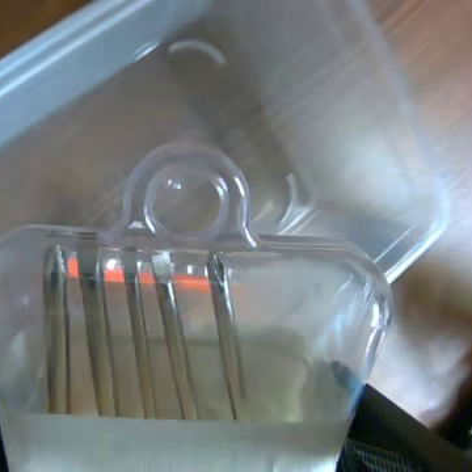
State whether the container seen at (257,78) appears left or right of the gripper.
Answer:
Right
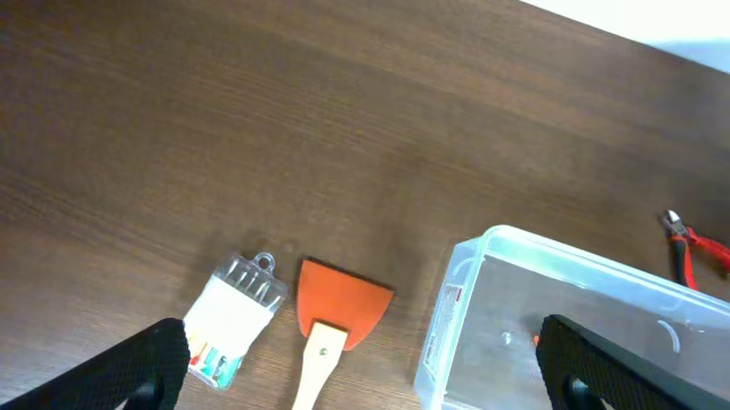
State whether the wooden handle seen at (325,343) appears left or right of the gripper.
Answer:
Left
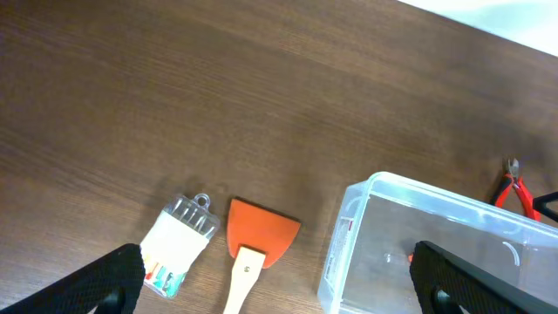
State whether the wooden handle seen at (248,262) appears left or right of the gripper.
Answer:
Left
